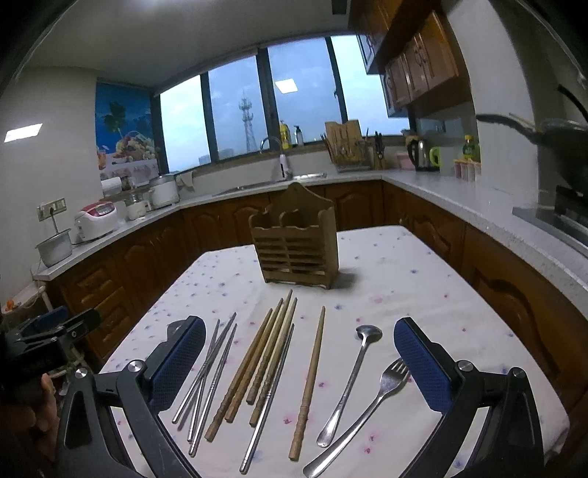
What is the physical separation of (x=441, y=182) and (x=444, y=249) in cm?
38.1

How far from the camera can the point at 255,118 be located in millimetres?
1816

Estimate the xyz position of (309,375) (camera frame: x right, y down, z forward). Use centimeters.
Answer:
(1.3, 13.8, 22.6)

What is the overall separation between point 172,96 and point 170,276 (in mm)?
1971

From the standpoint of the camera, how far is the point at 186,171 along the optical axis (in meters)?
1.958

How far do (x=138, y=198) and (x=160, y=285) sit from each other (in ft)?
2.317

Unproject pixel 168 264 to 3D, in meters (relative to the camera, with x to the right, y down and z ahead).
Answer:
(-0.860, 0.088, 1.325)

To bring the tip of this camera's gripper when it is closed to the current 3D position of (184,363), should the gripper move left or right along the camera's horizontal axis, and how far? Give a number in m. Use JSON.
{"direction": "left", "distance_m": 0.048}

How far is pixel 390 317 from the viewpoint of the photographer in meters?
0.290

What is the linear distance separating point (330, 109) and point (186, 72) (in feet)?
5.176

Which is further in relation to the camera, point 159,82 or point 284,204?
point 159,82

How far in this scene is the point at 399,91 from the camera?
1.121 m

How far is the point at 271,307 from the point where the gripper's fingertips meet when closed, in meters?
0.245

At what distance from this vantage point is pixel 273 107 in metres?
1.751

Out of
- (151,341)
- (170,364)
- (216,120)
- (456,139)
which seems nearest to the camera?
(170,364)

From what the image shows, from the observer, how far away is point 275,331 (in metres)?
0.305

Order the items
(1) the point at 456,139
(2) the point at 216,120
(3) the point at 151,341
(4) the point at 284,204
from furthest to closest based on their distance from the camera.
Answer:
(2) the point at 216,120 > (1) the point at 456,139 > (4) the point at 284,204 > (3) the point at 151,341

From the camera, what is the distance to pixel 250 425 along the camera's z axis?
17.2cm

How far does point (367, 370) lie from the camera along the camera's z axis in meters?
0.218

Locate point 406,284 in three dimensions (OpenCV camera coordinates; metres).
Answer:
(0.186, 0.056, 0.355)

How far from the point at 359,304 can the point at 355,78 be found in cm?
207.4

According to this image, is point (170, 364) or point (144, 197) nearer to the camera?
point (170, 364)

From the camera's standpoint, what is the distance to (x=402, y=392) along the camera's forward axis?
0.586ft

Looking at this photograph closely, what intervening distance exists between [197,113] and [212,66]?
538mm

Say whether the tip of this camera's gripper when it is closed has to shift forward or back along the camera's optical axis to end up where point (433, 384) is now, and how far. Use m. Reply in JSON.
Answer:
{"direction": "back", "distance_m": 0.068}

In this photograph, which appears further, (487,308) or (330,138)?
(330,138)

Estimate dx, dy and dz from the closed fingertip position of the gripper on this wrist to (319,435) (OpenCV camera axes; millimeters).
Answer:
(18, 130, 26)
